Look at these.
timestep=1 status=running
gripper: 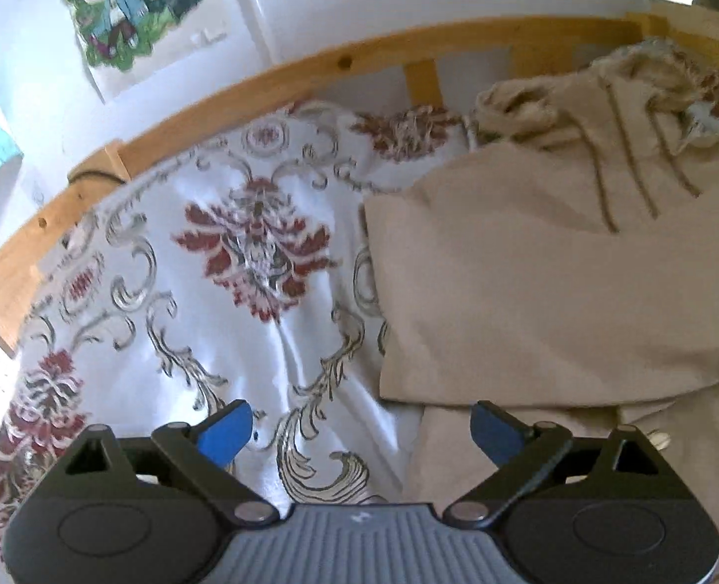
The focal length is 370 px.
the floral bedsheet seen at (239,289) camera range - 27.4 centimetres
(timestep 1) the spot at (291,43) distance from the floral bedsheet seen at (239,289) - 45.4 centimetres
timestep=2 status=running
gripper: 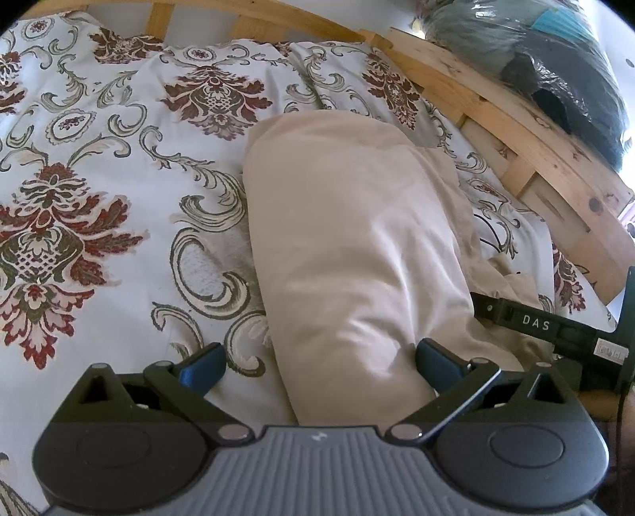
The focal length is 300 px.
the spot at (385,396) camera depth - 12.5 centimetres
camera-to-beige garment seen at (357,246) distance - 16.1 centimetres
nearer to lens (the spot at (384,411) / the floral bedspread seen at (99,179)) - the spot at (384,411)
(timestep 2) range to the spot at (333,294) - 15.0 centimetres
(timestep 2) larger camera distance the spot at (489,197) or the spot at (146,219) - the spot at (489,197)
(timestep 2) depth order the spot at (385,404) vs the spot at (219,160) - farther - the spot at (219,160)
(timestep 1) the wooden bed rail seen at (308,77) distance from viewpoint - 47.5 centimetres
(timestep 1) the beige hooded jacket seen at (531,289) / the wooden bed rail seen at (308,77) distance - 43.5 centimetres
